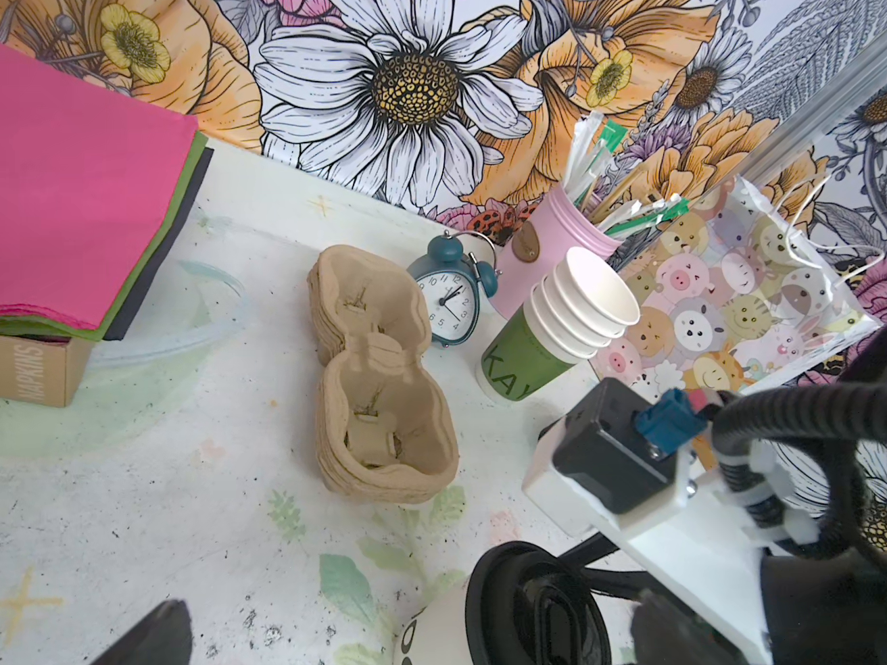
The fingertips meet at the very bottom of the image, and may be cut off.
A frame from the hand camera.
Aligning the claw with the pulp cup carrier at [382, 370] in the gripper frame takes 0.021m left and 0.071m down.
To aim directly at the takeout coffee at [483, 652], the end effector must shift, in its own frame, down.
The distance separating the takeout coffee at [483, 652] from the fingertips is 0.150m.
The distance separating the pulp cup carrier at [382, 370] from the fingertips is 0.262m.
